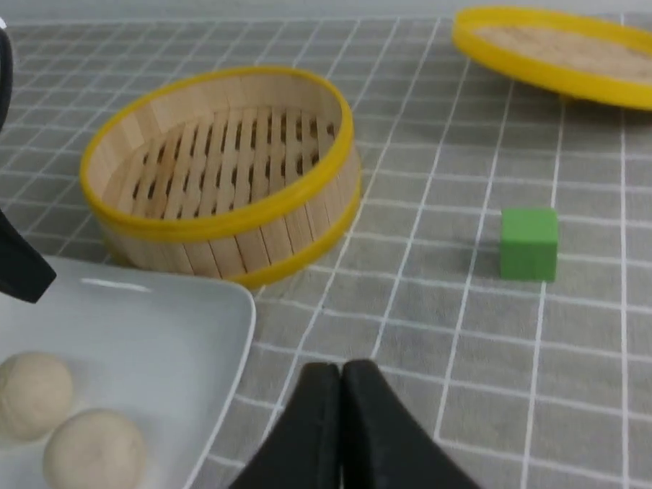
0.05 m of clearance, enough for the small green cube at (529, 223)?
Yes.
